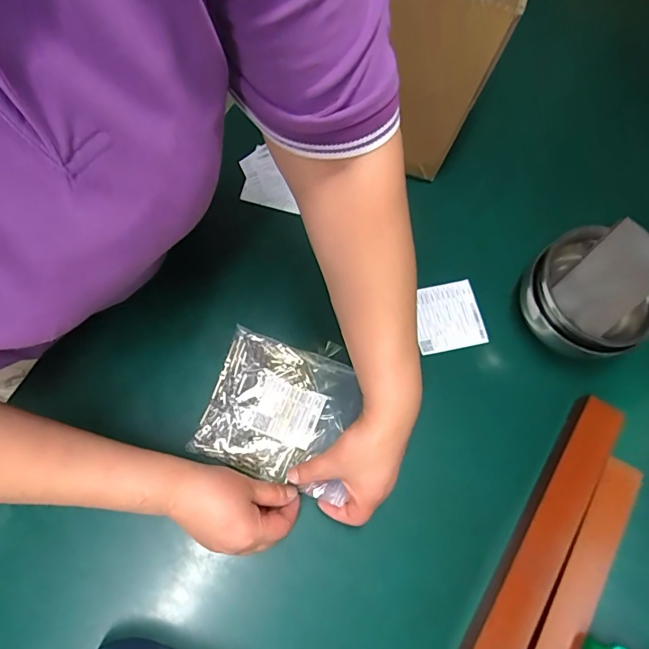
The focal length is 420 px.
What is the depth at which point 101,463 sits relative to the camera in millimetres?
284

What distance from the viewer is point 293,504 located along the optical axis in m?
0.378

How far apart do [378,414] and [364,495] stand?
0.258ft

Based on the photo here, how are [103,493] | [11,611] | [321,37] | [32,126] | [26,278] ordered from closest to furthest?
[32,126], [26,278], [321,37], [103,493], [11,611]

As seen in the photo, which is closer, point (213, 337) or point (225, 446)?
point (225, 446)

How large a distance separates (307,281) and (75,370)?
27.1 centimetres

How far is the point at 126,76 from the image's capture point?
0.210 m

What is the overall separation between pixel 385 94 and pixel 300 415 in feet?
0.896

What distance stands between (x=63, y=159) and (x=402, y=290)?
0.221m

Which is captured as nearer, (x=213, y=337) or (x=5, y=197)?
(x=5, y=197)

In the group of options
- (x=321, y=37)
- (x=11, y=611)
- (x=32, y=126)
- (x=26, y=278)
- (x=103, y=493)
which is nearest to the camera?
(x=32, y=126)

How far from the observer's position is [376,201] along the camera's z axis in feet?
0.995

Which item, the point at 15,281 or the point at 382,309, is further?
the point at 382,309

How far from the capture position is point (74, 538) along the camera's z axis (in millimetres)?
363

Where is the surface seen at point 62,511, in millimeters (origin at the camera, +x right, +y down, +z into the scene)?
(-259, 186, 369)

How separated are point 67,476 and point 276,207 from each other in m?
0.379

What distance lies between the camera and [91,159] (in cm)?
21.7

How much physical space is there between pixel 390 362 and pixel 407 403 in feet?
0.120

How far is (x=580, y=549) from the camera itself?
0.406 metres

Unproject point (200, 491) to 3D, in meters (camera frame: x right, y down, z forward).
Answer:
(-0.103, 0.140, 0.321)

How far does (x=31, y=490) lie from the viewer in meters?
0.258

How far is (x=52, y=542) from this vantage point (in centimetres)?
35.9

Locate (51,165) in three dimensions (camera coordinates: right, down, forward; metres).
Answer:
(-0.130, -0.071, 0.205)
